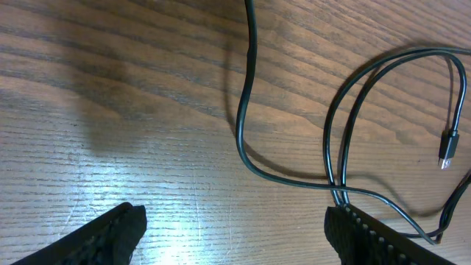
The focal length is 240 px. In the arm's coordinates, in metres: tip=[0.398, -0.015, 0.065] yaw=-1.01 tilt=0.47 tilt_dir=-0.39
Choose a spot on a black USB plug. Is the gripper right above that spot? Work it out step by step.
Black USB plug: pixel (450, 136)
Where the gripper would land: (194, 163)
Gap right in the image ≈ 0.280 m
Gap up in the image ≈ 0.002 m
Image right, in the arm's axes = (cos(yaw), sin(yaw)) = (cos(-1.01), sin(-1.01)) = (0.532, -0.847)
Image up, in the arm's axes = (-sin(yaw), cos(yaw)) = (0.847, 0.532)
Move = gap right × image right + gap up × image up = 0.280 × (0.532, -0.847) + 0.002 × (0.847, 0.532) = (0.151, -0.236) m
Goal = tip + move = (0.398, -0.015) + (0.151, -0.236) = (0.549, -0.251) m
Distance to move = √(0.151² + (-0.236)²) = 0.280 m
Lined up (within 0.02 m)? 0.280 ≥ 0.02, so no
